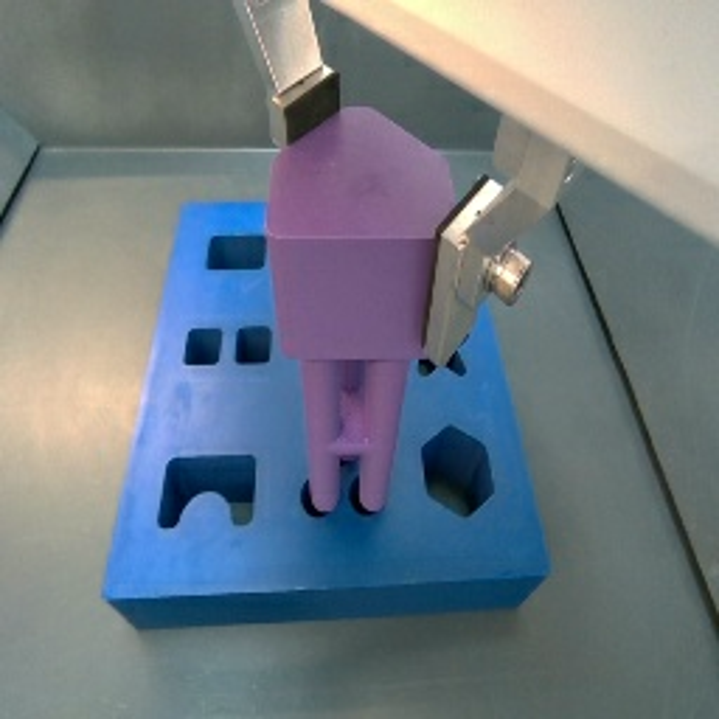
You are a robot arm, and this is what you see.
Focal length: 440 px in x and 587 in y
In camera coordinates, point (369, 484) has a depth of 0.21 meters.
In camera coordinates, point (464, 484) has a depth of 0.29 meters.
In camera coordinates, point (262, 495) has a depth of 0.24 meters.
In camera coordinates, point (717, 346) has a depth of 0.29 meters.
In camera coordinates, point (282, 594) has a depth of 0.22 meters.
